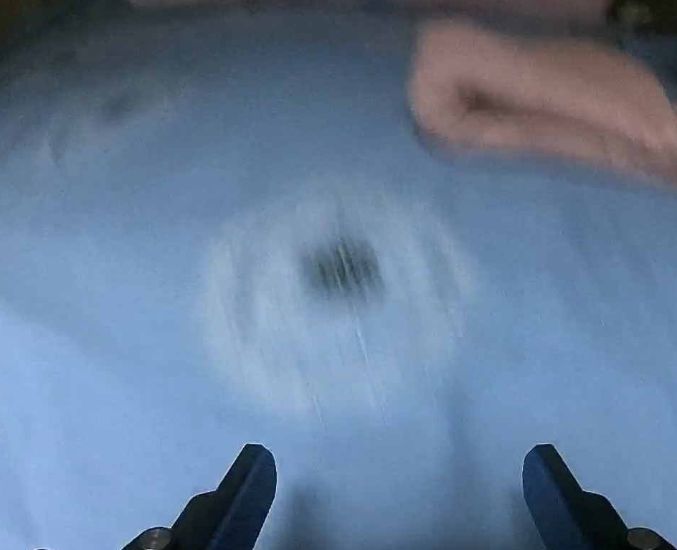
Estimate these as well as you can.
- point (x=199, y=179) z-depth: 274 mm.
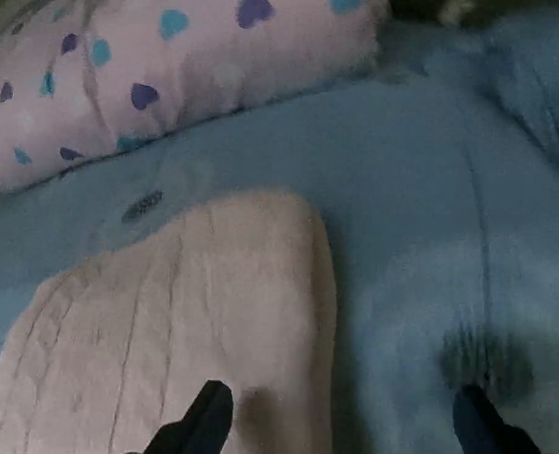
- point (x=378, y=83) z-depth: 458 mm.
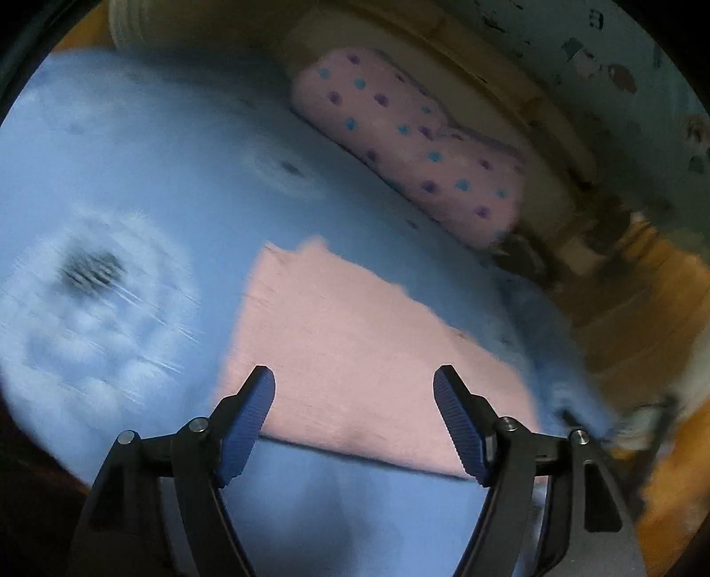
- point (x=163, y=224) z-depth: 201 mm.
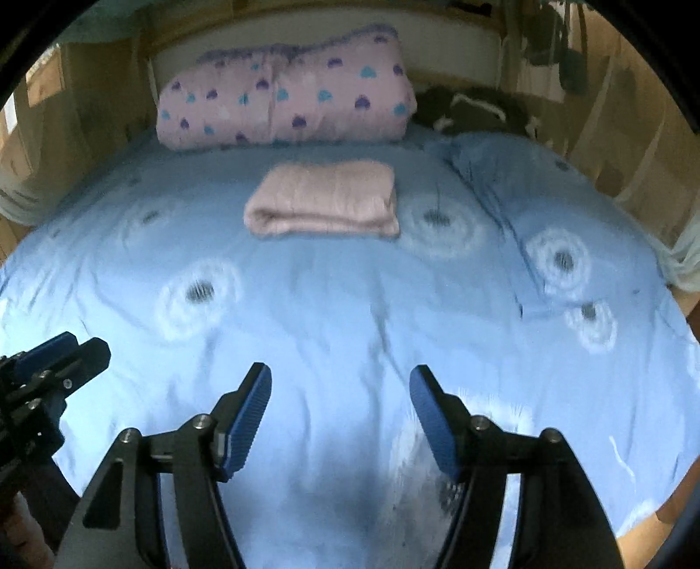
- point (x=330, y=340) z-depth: 282 mm.
